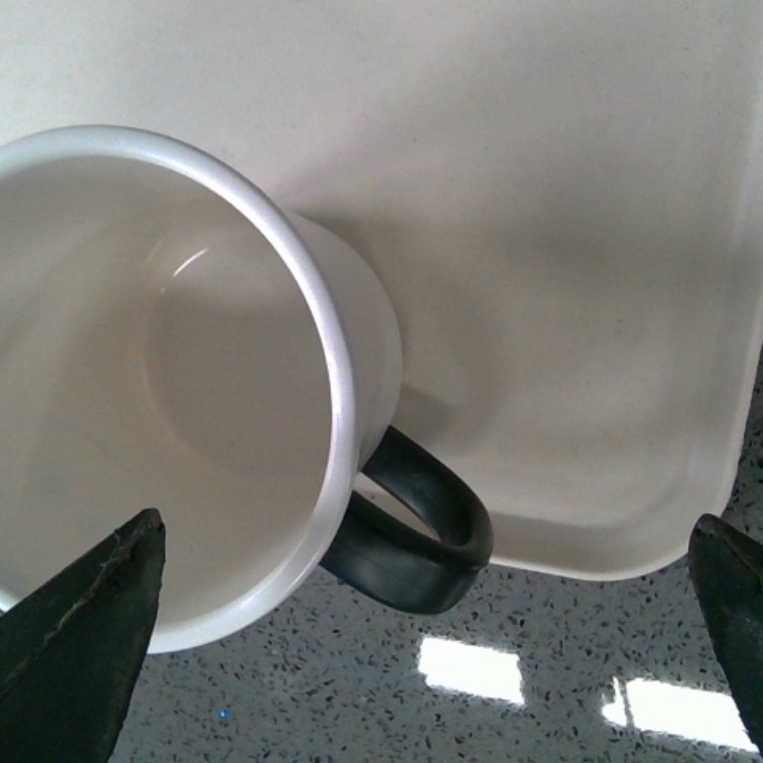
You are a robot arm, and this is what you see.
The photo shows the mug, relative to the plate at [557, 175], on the left.
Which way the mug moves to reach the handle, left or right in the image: right.
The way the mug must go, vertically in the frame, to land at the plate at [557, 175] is up.
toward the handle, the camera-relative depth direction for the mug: closer
